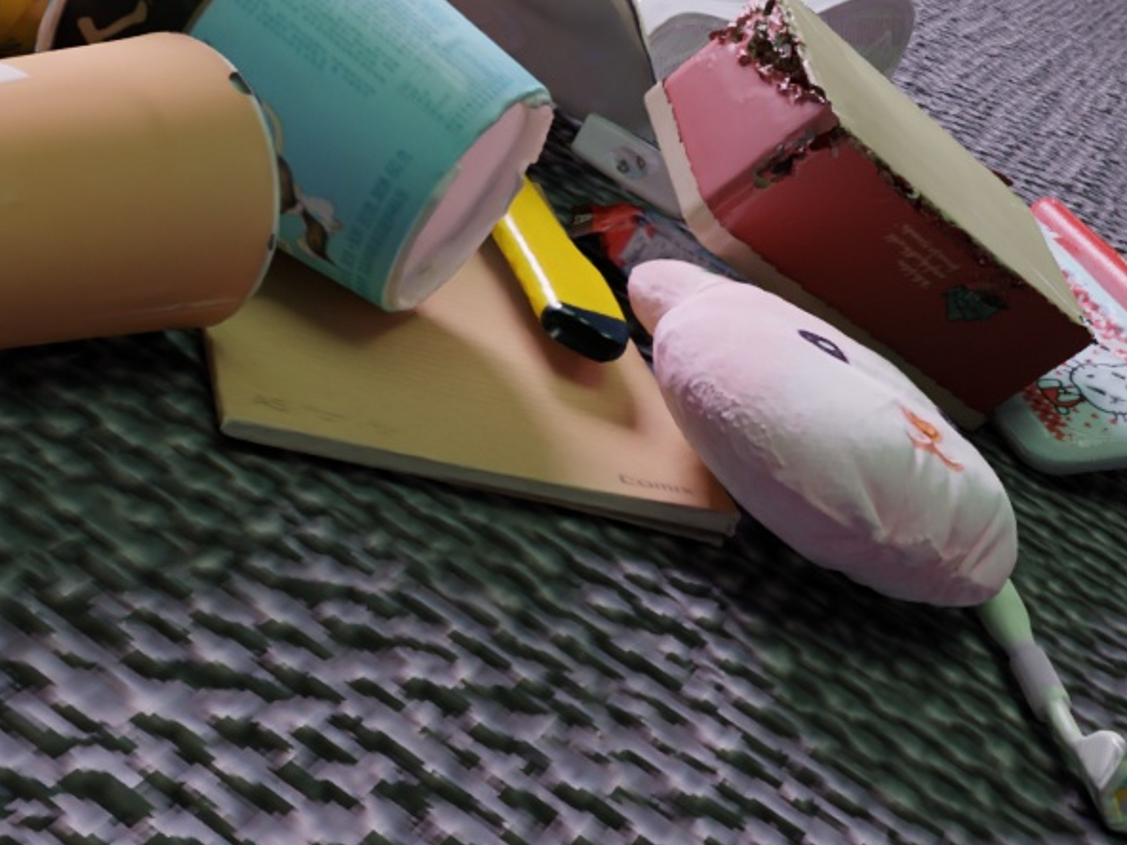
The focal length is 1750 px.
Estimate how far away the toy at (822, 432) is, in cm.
51.9
